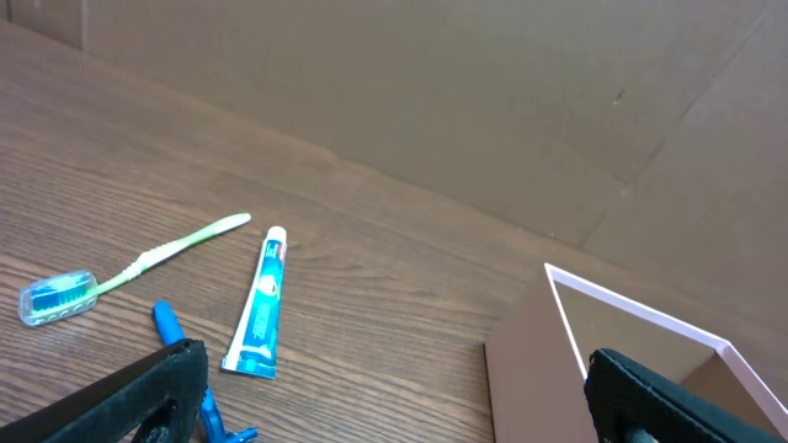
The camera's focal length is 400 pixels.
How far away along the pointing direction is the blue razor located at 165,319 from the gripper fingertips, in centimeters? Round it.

13 cm

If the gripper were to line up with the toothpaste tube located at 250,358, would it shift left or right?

Left

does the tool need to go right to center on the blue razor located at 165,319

Nope

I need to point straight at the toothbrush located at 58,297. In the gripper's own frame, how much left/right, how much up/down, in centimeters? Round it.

Left 20 cm, down 7 cm

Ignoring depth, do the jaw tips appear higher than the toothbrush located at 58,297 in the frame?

Nope

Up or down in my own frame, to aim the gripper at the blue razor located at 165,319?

Down

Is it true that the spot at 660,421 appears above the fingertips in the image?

Nope

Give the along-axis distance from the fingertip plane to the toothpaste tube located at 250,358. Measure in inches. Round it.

5 in

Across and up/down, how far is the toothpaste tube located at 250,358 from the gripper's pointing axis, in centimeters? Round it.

Left 9 cm, down 12 cm

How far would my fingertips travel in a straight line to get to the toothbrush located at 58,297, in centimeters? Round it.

24 cm

